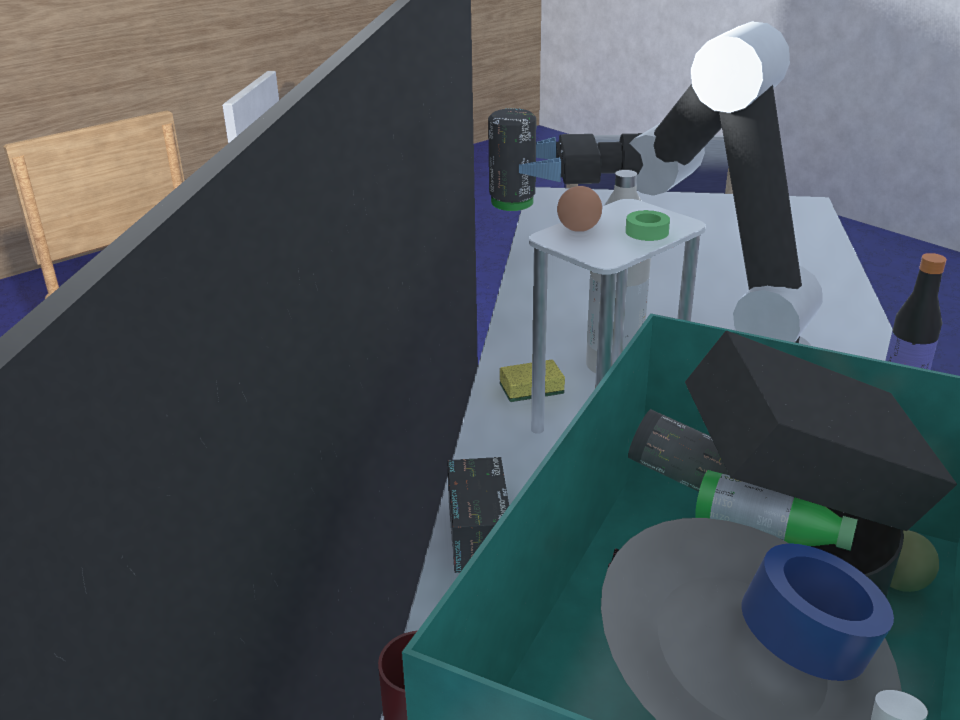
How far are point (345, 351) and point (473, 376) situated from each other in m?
1.212

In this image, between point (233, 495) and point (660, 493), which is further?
point (660, 493)

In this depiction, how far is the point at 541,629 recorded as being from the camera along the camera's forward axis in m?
1.016

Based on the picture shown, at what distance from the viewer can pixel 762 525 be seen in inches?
36.16

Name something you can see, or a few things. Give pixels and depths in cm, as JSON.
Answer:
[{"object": "bottle", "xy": [919, 318], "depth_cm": 129.2}, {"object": "sponge", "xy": [521, 381], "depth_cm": 139.7}]

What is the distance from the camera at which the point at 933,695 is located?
36.76 inches

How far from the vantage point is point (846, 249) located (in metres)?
1.858

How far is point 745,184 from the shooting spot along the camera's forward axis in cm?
133.5

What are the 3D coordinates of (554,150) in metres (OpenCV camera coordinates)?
(0.127, -0.356, 1.615)

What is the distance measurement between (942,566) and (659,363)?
397 millimetres

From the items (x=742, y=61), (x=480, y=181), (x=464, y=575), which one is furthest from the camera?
(x=480, y=181)

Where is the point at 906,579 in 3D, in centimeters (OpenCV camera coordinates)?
(45.9, 23.6, 102.3)

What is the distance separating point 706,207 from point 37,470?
173.1 cm

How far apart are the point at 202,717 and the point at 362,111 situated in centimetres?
73.8

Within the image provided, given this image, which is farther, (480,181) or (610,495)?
(480,181)

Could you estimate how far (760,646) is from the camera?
0.804m

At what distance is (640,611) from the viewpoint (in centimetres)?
79.9

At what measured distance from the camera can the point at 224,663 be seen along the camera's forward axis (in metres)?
0.848
